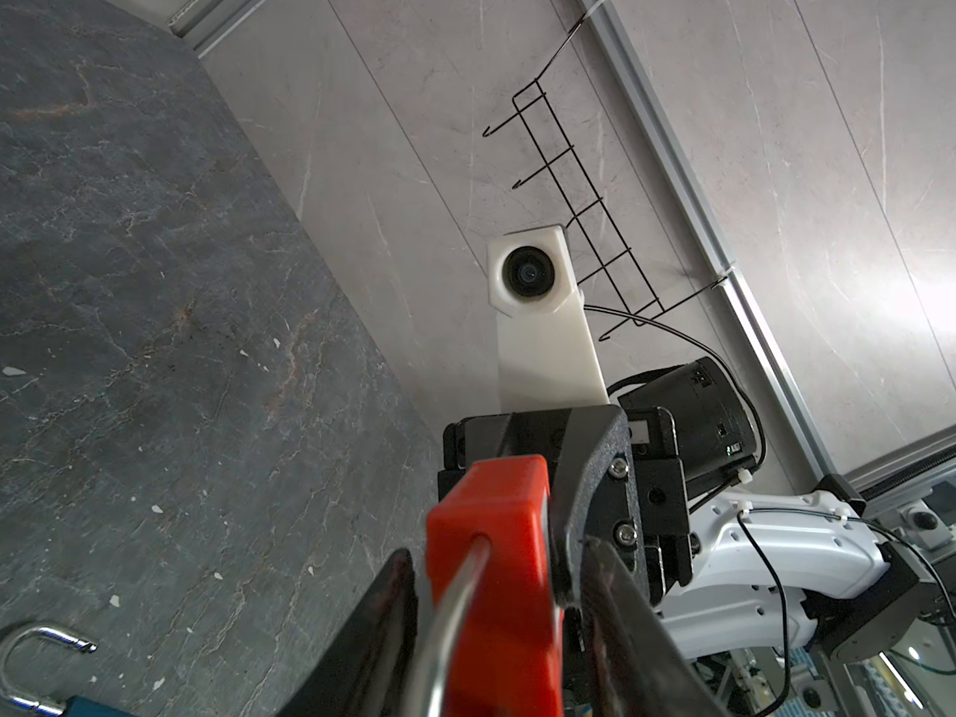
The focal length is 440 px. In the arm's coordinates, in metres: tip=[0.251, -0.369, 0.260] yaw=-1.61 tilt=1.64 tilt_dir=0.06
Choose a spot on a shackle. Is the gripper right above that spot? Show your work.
Shackle: pixel (458, 588)
Going straight down, the gripper lands: below the picture
Error right in the picture ≈ -0.018 m
Error up in the picture ≈ -0.018 m (measured in the arm's xy plane; from this camera angle, the point appears above the landing spot)
Picture right, in the arm's axes = (cos(yaw), sin(yaw)) = (cos(-1.61), sin(-1.61)) = (-0.039, -0.999)
Picture up, in the arm's axes = (-sin(yaw), cos(yaw)) = (0.999, -0.039)
Move = error right × picture right + error up × picture up = -0.018 × (-0.039, -0.999) + (-0.018) × (0.999, -0.039) = (-0.017, 0.019) m
Target = tip + move = (0.251, -0.369) + (-0.017, 0.019) = (0.234, -0.350) m
Length of the move = √((-0.017)² + 0.019²) = 0.025 m
Lined up (within 0.02 m)? 0.025 ≥ 0.02, so no
